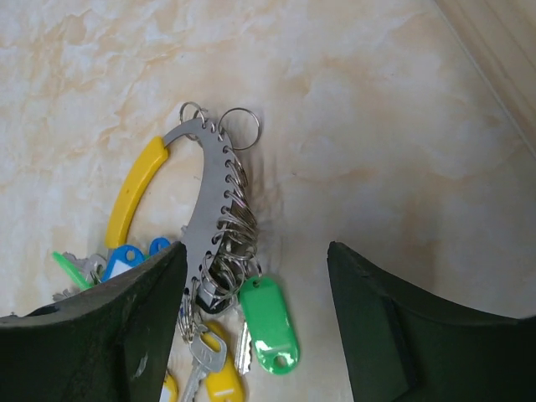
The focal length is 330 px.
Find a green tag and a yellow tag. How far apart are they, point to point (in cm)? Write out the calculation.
Green tag: at (274, 341), depth: about 15.8 cm
Yellow tag: at (224, 384), depth: about 16.9 cm
Offset across the image: about 3.8 cm
Depth offset = 16.9 - 15.8 = 1.1 cm
Total distance = sqrt(offset across the image^2 + depth offset^2) = sqrt(3.8^2 + 1.1^2) = 4.0 cm
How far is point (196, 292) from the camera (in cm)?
16.6
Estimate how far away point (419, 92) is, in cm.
14.5
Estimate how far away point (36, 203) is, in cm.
26.4
